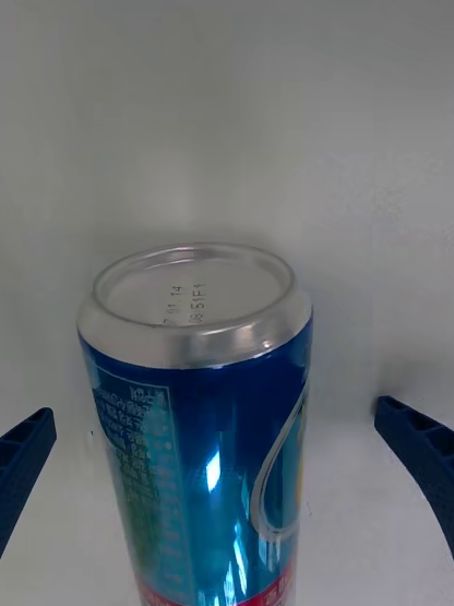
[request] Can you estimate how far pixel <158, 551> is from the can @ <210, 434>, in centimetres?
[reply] approx. 4.2 cm
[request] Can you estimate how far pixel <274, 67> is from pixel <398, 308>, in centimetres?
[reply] approx. 7.0 cm
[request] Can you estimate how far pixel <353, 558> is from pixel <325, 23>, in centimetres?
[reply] approx. 18.5 cm
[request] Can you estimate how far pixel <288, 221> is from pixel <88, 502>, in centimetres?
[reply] approx. 14.2 cm
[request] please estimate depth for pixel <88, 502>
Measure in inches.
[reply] approx. 6.9 in
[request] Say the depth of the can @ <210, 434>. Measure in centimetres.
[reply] approx. 8.2 cm
